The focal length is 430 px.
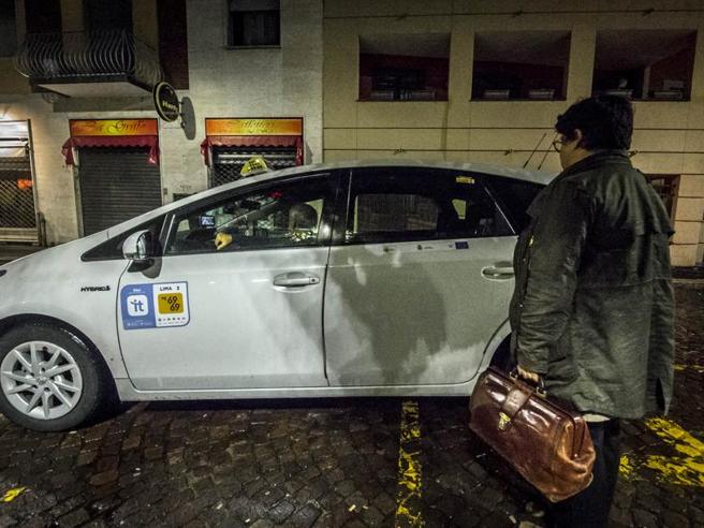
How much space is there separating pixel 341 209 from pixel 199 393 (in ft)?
4.69

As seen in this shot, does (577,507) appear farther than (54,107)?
No

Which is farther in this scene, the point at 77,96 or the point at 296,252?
the point at 77,96

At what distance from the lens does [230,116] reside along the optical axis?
10.6m

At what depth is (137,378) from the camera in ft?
8.69

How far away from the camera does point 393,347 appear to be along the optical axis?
2.59m

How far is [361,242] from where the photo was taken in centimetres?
261

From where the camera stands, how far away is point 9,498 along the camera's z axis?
220 cm

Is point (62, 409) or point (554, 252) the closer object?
point (554, 252)

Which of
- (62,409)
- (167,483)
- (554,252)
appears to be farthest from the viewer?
(62,409)

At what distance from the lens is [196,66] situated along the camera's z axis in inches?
415

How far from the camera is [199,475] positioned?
7.74 feet

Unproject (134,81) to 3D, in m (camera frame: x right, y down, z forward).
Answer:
(-4.95, -4.17, 9.90)

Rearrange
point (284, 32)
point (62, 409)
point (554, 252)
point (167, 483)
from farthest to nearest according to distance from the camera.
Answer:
point (284, 32) > point (62, 409) > point (167, 483) > point (554, 252)

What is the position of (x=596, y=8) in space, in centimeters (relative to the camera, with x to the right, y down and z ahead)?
(532, -558, 947)

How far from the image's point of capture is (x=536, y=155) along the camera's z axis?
32.9ft

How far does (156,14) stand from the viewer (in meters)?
10.5

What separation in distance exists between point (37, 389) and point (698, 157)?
39.7 ft

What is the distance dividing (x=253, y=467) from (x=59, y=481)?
1.03 m

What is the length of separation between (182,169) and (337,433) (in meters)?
9.77

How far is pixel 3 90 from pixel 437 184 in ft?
43.8

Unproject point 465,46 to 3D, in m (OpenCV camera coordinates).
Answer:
(2.56, -4.92, 9.84)

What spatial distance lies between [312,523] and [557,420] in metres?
1.23
